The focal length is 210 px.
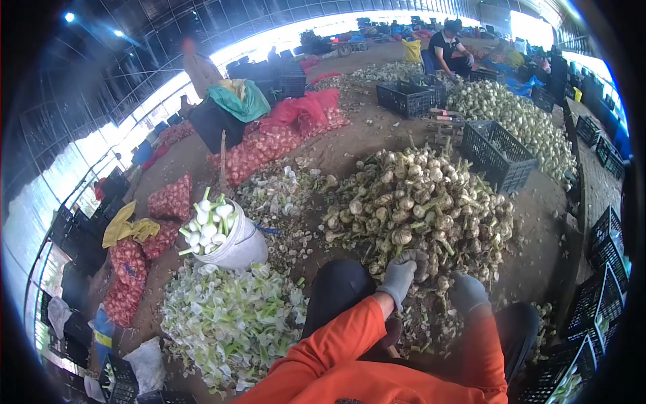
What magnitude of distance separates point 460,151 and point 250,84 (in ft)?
5.682

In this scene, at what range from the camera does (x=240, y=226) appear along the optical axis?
0.821 m

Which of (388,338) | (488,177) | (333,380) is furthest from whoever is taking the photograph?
(488,177)

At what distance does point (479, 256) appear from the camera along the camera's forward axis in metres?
0.604

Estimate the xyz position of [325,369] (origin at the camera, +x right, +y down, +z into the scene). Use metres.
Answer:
(0.010, 0.276, 0.281)

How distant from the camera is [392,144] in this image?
1.443m

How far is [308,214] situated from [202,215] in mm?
615

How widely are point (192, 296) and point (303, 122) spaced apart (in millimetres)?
1573

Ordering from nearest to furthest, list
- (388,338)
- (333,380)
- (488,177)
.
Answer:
1. (333,380)
2. (388,338)
3. (488,177)

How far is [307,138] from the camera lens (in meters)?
1.701

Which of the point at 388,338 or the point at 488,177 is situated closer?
the point at 388,338

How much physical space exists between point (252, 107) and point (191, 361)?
1.937 meters

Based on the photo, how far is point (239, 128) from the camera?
1.634m

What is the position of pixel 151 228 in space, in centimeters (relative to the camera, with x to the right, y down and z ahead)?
(-142.1, 16.0, 132.7)

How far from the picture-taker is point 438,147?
1237mm

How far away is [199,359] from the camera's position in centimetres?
69.2

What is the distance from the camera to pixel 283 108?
148.5 cm

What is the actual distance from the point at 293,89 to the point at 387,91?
0.917 m

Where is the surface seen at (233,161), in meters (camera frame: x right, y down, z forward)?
(-0.667, -0.367, 1.492)

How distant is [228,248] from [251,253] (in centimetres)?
16.1

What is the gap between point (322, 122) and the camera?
5.394 feet
